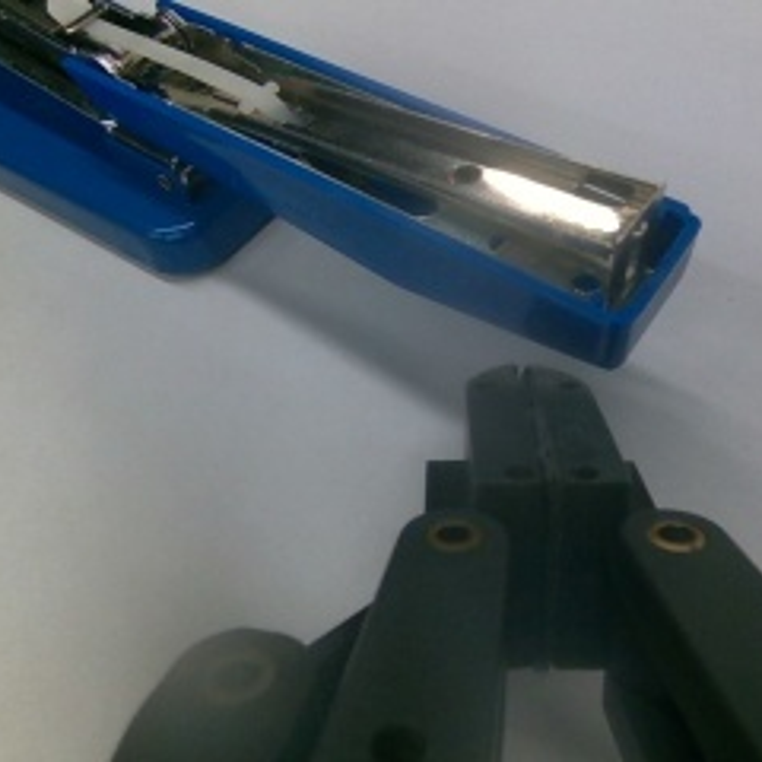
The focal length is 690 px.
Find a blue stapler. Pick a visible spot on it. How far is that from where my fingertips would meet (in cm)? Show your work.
Where the fingertips would meet: at (513, 420), depth ≈ 11.2 cm
Blue stapler: at (173, 131), depth ≈ 12.0 cm
Ahead = object depth − fingertip depth = 12.0 − 11.2 = 0.8 cm
Right of the fingertips ≈ -5.9 cm
Down from the fingertips ≈ -5.0 cm
Straight-line distance = √(ahead² + right² + down²) = √(0.8² + (-5.9)² + (-5.0)²) = 7.8 cm
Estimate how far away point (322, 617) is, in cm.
10.3
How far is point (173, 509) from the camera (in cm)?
11.3
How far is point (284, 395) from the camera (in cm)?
12.3
